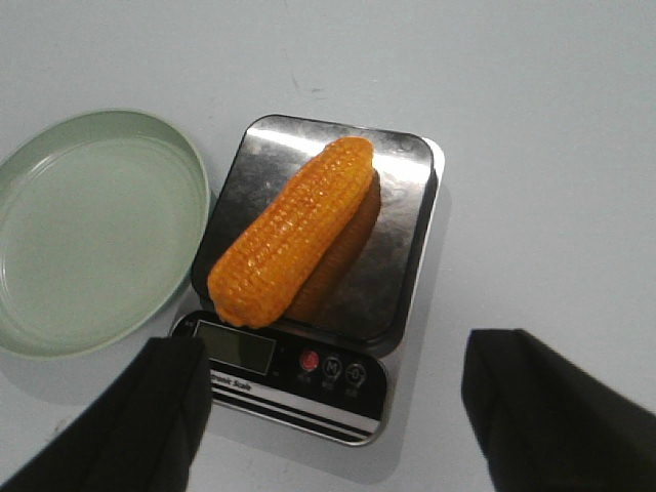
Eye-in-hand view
Hey, how wide's the corn seen at <258, 276>?
Answer: 42 mm.
How long is the corn seen at <258, 276> at its longest point?
Answer: 135 mm.
Estimate the camera's range to the corn seen at <258, 276>.
Answer: 274 mm.
